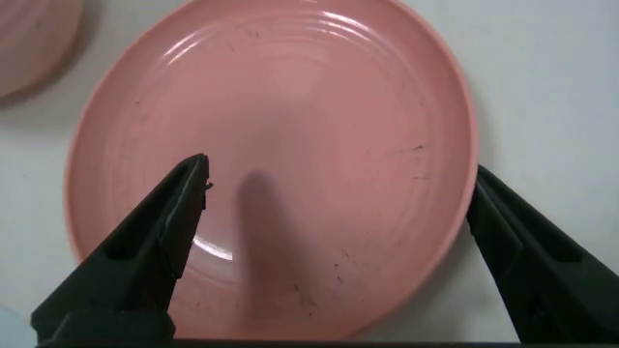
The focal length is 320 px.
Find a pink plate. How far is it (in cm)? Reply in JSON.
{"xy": [306, 88], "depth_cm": 17.2}
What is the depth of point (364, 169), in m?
0.150
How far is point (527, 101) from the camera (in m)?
0.155
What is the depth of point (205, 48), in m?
0.173
